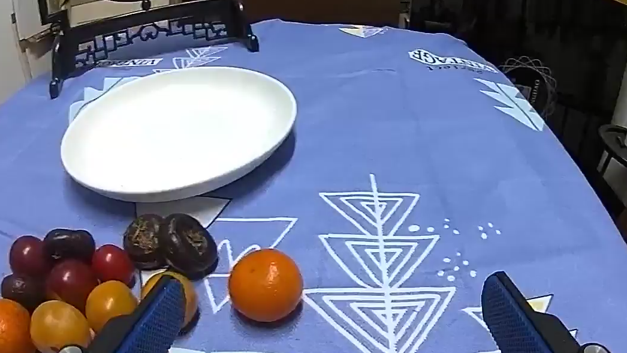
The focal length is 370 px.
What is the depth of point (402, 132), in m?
0.404
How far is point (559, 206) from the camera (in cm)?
30.3
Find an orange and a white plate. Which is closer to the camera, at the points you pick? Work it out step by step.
Orange: pixel (265, 285), depth ~ 19.8 cm
White plate: pixel (178, 134), depth ~ 37.6 cm
Compare the depths: 19.8 < 37.6
Closer: orange
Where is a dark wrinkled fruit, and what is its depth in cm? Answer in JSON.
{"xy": [141, 236], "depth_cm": 23.3}
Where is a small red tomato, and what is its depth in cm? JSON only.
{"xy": [111, 263], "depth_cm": 20.9}
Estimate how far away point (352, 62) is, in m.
0.582
